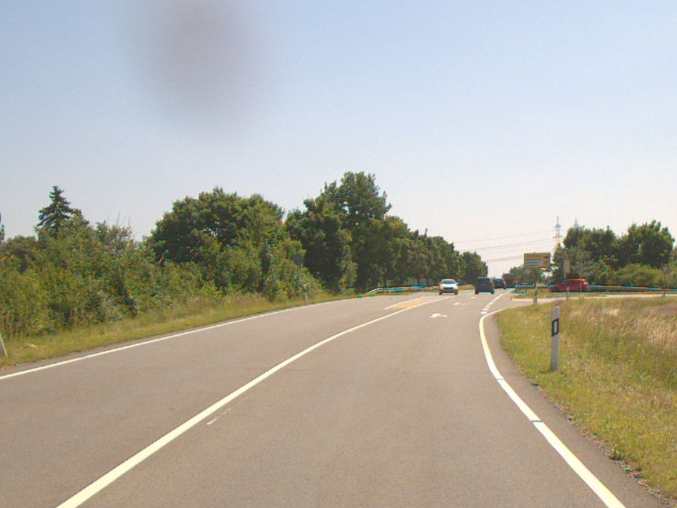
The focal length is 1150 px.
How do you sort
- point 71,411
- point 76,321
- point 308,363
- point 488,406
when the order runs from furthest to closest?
point 76,321 > point 308,363 > point 488,406 > point 71,411

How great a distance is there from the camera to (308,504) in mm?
7814

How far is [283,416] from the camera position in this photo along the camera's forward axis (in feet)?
42.5

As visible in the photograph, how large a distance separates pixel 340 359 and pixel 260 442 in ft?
36.6

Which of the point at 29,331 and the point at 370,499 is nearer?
the point at 370,499

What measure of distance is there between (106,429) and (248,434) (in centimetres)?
143

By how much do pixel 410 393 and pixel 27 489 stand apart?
7.67m

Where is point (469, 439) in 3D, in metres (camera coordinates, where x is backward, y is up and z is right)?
(-11.01, -1.69, 1.26)

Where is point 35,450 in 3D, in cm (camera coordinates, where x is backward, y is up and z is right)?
(-1013, -162, -262)

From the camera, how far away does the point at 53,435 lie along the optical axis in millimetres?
11085

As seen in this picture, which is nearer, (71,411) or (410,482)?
(410,482)

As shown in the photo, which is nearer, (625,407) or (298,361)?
(625,407)

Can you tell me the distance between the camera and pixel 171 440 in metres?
10.8

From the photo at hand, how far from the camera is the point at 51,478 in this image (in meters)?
8.96

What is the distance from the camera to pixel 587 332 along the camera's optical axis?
93.8 ft

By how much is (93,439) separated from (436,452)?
3225 millimetres

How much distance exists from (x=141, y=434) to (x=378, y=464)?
9.39ft

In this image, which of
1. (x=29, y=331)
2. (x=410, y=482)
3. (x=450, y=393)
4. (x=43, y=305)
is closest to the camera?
(x=410, y=482)

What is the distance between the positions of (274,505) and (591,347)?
19265 mm

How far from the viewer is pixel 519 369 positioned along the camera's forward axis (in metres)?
19.6

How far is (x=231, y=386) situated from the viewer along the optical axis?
1612 cm

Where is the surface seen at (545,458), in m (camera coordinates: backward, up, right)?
(-9.90, -1.69, 1.80)

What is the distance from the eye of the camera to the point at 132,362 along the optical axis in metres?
20.4
